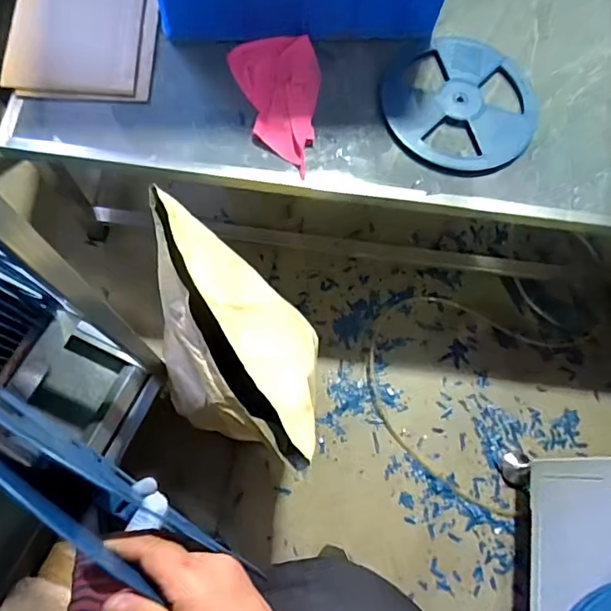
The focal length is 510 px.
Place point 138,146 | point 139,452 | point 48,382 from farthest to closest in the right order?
point 139,452, point 48,382, point 138,146

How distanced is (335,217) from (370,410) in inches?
20.50

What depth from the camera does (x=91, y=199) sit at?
4.094 ft

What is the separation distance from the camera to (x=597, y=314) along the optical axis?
53.95 inches

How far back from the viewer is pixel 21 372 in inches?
25.79

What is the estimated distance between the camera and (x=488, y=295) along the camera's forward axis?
4.427 feet

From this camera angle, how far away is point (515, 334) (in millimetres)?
1323

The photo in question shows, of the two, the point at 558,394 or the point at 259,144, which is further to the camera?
the point at 558,394

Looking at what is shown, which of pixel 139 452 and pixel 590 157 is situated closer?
pixel 590 157

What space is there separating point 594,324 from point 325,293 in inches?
28.51

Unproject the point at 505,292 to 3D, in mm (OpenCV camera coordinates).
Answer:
(526, -34, 1334)

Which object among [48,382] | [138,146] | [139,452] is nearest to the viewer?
[138,146]

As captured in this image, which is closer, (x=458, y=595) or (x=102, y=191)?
(x=458, y=595)

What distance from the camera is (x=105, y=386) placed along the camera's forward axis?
107.1 cm

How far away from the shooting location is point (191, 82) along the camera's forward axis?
0.99 meters

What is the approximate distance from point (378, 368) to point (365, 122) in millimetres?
588

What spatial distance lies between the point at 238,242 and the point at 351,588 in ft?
2.98

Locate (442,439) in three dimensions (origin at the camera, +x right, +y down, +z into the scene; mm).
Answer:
(332, 326, 1234)

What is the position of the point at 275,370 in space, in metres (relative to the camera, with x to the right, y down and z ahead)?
(-0.048, 0.104, 0.808)

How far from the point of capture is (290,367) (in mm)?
825

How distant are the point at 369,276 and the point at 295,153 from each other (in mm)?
496

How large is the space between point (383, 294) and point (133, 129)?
72.9 cm

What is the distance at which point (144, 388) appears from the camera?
1.06 m
